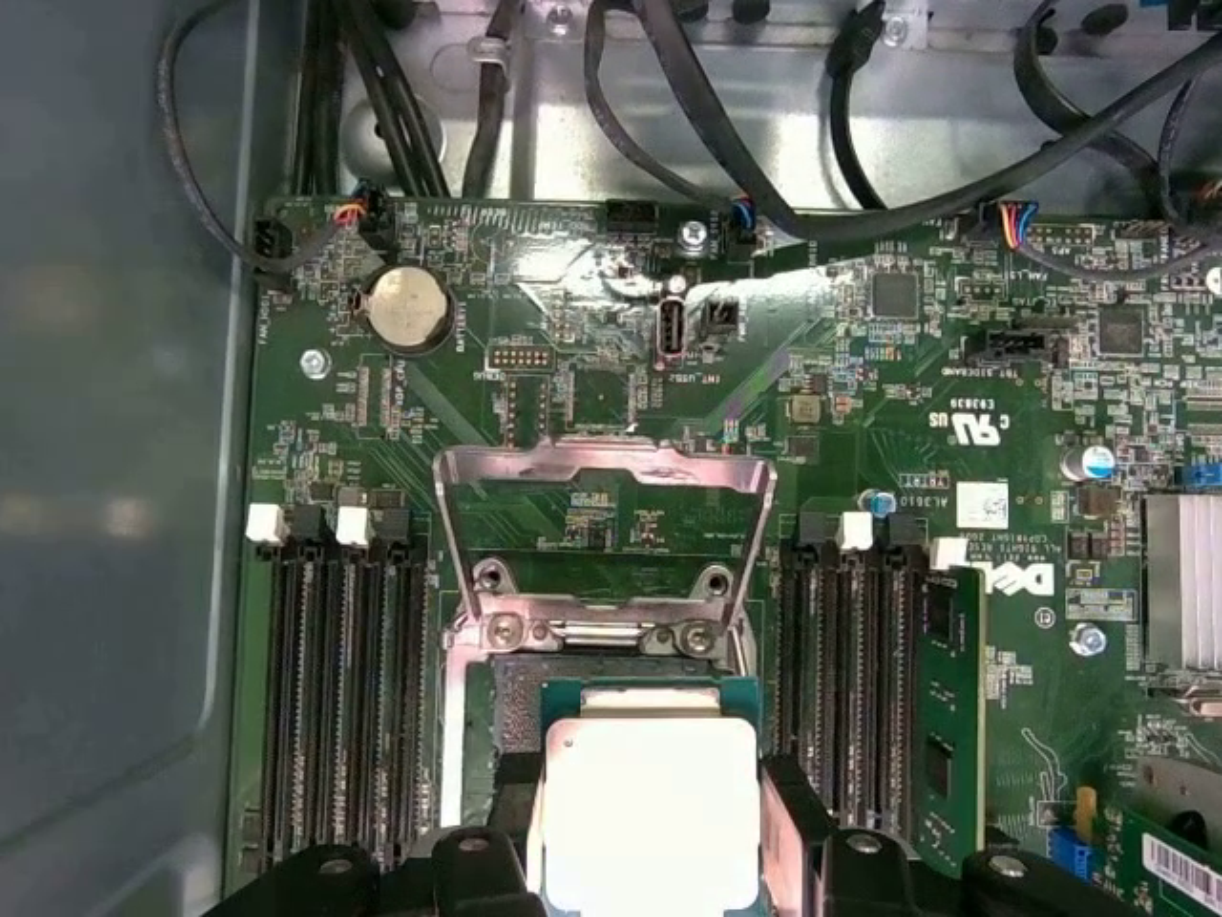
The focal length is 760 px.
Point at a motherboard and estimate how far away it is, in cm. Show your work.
Location: (909, 453)
Edges: (248, 538), (1182, 564)
Apparent size = √((1182 - 248)² + (564 - 538)²) = 934 px
True size ≈ 21.9 cm
Depth = focal length × true size / apparent size = 760 × 21.9 / 934 = 17.8 cm
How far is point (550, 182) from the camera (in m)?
0.21
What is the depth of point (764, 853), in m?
0.14
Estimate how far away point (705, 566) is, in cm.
18.7
